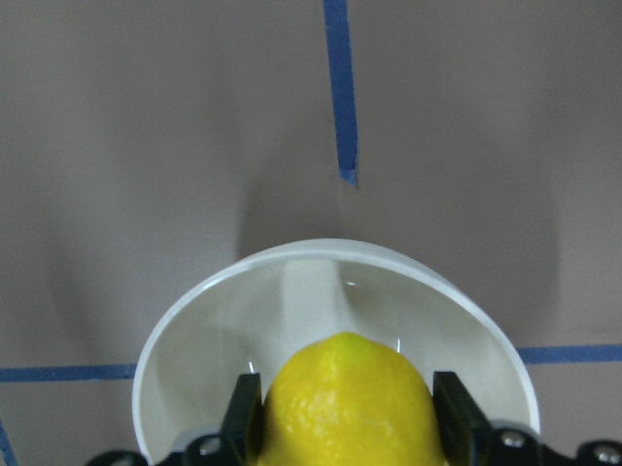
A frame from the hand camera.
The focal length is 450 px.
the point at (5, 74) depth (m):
0.217
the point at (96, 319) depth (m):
0.254
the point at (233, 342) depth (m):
0.234
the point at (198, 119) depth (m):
0.212
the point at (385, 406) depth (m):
0.127
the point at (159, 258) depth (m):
0.237
